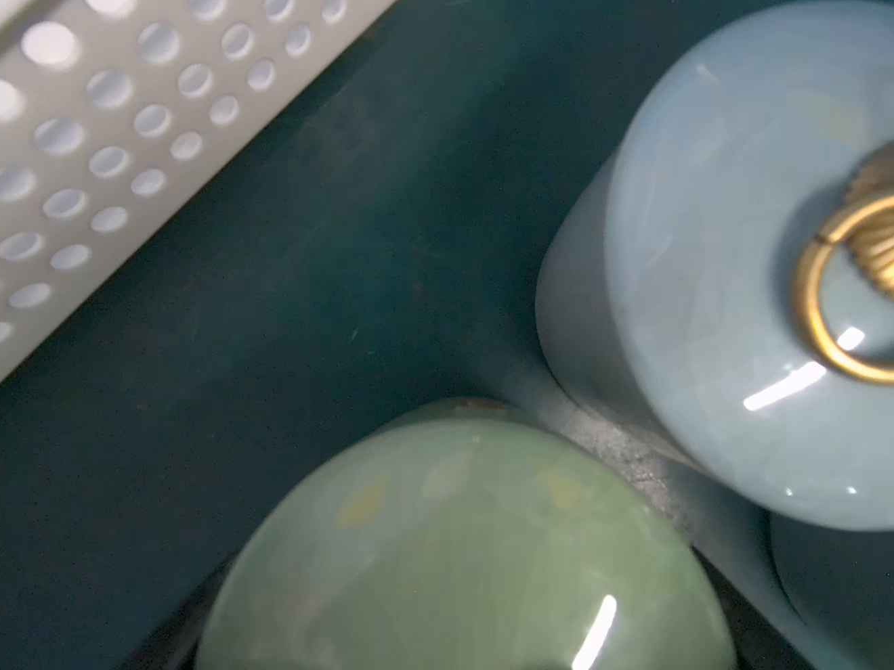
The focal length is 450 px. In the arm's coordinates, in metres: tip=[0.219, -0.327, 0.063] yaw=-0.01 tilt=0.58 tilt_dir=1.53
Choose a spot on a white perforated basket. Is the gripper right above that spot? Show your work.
White perforated basket: at (87, 51)
Going straight down, the gripper lands at: (472, 485)
Offset right in the picture ~ -0.074 m
Offset up in the picture ~ 0.094 m
Picture right, in the arm's axes = (cos(yaw), sin(yaw)) = (cos(-0.01), sin(-0.01)) = (1.000, -0.010)
Picture up, in the arm's axes = (-sin(yaw), cos(yaw)) = (0.010, 1.000)
Move = offset right * picture right + offset up * picture up = -0.074 * (1.000, -0.010) + 0.094 * (0.010, 1.000) = (-0.073, 0.095) m
New position = tip + move = (0.219, -0.327) + (-0.073, 0.095) = (0.146, -0.232) m
Length of the move = sqrt((-0.073)**2 + 0.095**2) = 0.120 m
Lined up (within 0.02 m)? 0.120 >= 0.02, so no
